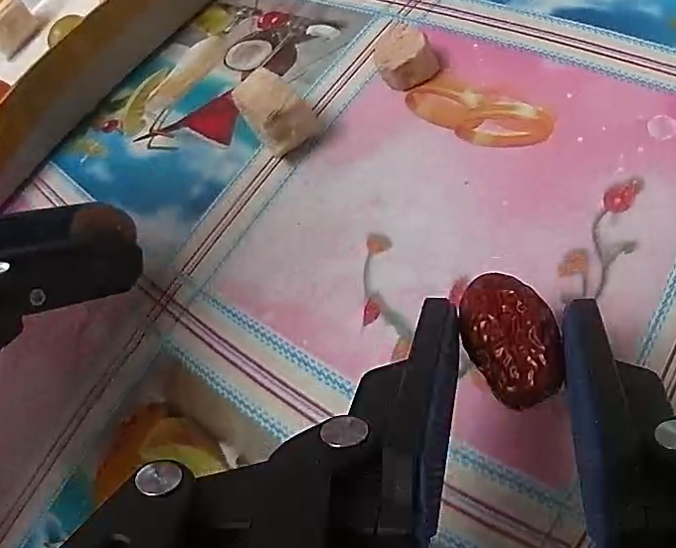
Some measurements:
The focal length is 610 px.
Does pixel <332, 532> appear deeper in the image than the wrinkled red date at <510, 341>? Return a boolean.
false
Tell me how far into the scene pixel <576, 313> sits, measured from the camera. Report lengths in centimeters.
approx. 10.8 centimeters
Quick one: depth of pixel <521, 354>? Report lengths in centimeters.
approx. 11.6 centimeters
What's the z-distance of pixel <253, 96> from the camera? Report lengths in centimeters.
approx. 19.2 centimeters
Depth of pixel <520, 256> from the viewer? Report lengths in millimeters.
approx. 162 millimeters
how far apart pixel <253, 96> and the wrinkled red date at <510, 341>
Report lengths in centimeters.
approx. 11.9 centimeters
